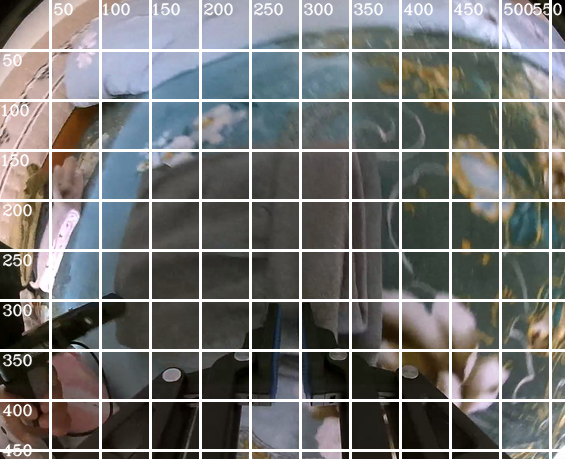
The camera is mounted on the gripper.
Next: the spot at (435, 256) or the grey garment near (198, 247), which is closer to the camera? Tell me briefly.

The spot at (435, 256) is closer.

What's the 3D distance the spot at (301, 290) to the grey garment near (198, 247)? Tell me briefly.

3.5 inches or so.

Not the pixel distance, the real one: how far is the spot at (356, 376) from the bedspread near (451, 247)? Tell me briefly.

It's about 5.1 inches.

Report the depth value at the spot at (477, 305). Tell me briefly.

The camera is 4.4 inches from the spot at (477, 305).

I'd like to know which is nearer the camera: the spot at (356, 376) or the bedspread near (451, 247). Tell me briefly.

The spot at (356, 376) sits closer.

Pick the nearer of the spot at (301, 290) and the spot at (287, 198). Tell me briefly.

The spot at (301, 290), I think.

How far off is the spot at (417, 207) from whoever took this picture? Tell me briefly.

The spot at (417, 207) sits about 6.1 inches away.

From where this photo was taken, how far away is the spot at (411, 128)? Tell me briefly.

I'd say 7.0 inches.

